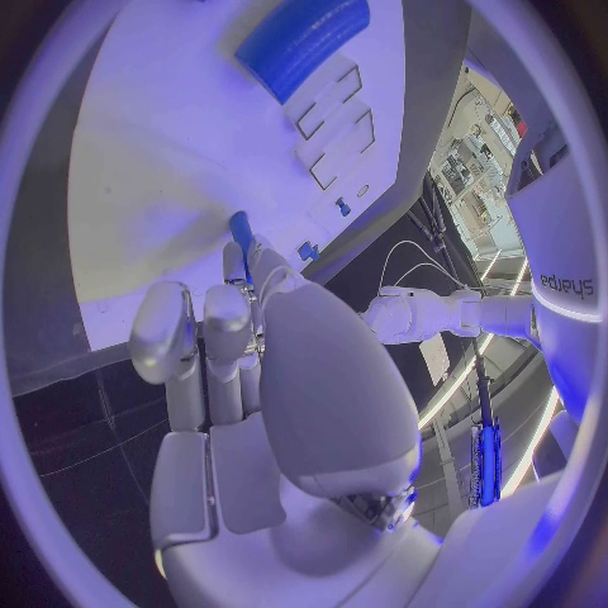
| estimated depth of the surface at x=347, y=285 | 78.1 cm. |
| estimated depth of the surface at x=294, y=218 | 20.1 cm. |
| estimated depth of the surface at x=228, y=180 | 10.8 cm. |
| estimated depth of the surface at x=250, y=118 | 8.0 cm. |
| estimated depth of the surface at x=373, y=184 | 24.3 cm. |
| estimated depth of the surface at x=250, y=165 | 10.9 cm. |
